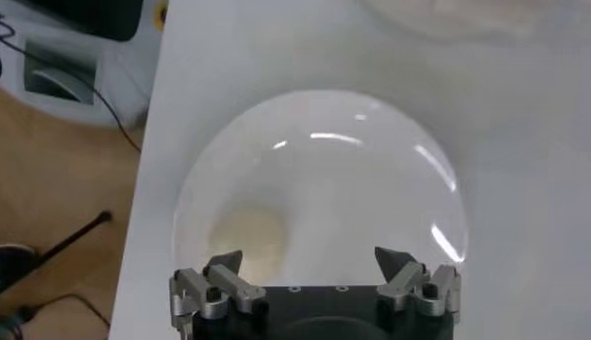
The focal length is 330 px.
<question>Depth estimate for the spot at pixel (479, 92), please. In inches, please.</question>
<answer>Close to 14.6 inches.</answer>
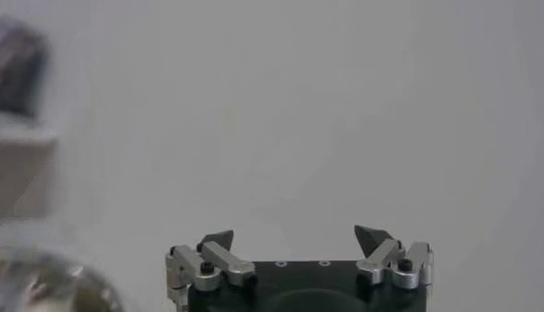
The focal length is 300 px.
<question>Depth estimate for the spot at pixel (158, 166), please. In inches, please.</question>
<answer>Close to 20.9 inches.</answer>
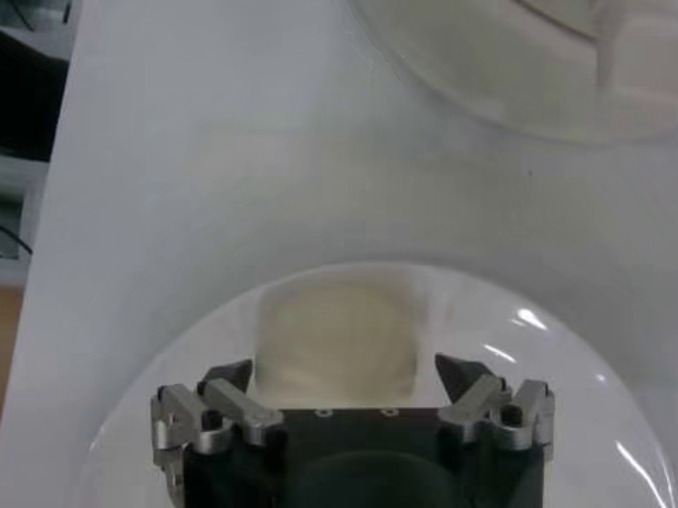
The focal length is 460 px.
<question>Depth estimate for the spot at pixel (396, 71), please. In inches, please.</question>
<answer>Close to 10.6 inches.</answer>
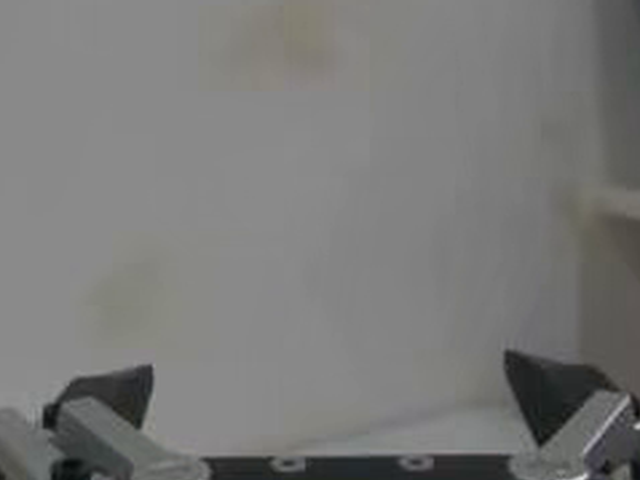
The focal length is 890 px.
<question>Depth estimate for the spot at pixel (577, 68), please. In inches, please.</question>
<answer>Close to 29.9 inches.</answer>
